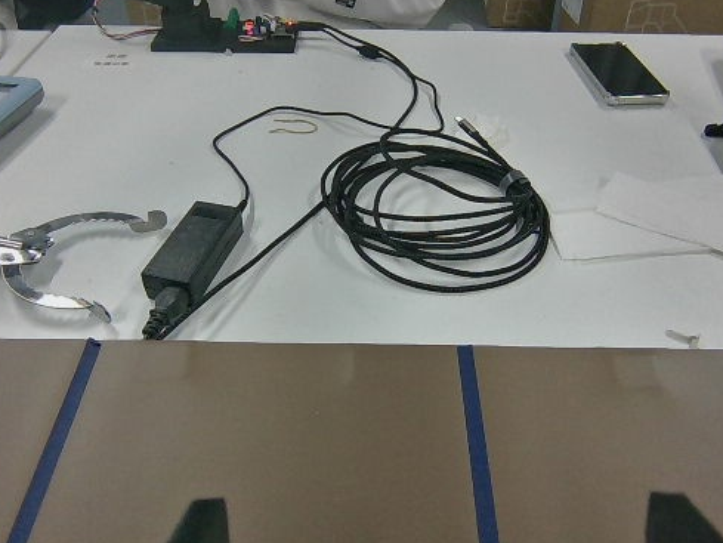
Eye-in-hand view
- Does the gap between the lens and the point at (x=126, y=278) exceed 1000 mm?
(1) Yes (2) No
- 2
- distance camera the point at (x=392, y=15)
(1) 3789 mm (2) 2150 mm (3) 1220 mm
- 3
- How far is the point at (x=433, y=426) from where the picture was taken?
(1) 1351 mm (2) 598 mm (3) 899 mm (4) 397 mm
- 4
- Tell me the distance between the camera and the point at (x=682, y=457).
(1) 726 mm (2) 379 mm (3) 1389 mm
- 2
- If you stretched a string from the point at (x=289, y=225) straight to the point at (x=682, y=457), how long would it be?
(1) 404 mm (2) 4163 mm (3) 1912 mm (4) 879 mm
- 1
